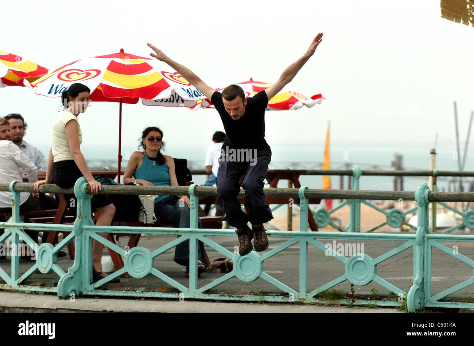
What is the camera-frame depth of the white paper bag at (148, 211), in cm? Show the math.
Opposite edges: (148, 195), (147, 224)
Actual size across the line of sight ≈ 29.3 cm
Size in the image = √((148 - 147)² + (224 - 195)²) = 29 px
Focal length ≈ 1250 px
Depth = focal length × actual size / size in the image = 1250 × 29.3 / 29 = 1262.9 cm
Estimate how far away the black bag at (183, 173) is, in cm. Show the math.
Opposite edges: (177, 158), (184, 185)
Actual size across the line of sight ≈ 32.7 cm
Size in the image = √((184 - 177)² + (185 - 158)²) = 28 px
Depth = focal length × actual size / size in the image = 1250 × 32.7 / 28 = 1459.8 cm
